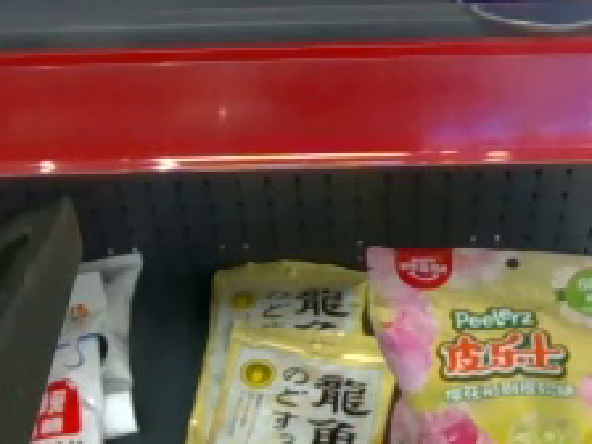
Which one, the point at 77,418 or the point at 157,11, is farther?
the point at 77,418

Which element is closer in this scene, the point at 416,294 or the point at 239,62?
the point at 239,62

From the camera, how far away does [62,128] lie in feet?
0.930

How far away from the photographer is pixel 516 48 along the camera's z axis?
0.273 meters

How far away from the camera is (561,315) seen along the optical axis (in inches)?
20.63

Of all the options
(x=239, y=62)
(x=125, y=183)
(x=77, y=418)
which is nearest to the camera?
(x=239, y=62)

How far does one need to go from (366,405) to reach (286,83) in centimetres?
43.5

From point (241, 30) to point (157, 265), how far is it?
1.778ft

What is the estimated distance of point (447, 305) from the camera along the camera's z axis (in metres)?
0.540

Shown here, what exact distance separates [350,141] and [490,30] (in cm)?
5.6

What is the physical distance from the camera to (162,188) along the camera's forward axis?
2.442 feet

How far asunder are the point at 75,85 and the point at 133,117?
0.066 ft

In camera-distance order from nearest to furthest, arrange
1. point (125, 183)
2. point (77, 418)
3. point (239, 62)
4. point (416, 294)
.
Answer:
point (239, 62) < point (416, 294) < point (77, 418) < point (125, 183)

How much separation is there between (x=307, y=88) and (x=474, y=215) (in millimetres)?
510

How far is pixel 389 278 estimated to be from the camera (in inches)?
21.22

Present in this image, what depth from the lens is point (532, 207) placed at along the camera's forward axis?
75.8cm

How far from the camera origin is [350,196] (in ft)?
2.461

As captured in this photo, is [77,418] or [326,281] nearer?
[77,418]

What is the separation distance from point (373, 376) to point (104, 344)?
21.4 cm

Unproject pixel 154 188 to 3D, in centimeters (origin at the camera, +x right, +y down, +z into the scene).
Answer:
(-11.7, -2.6, 74.4)

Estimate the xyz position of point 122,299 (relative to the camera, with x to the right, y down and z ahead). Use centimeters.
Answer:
(-14.1, 6.6, 72.6)

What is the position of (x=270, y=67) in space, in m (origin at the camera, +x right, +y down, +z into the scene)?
(-0.007, -0.048, 0.275)

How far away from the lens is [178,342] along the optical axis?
740mm
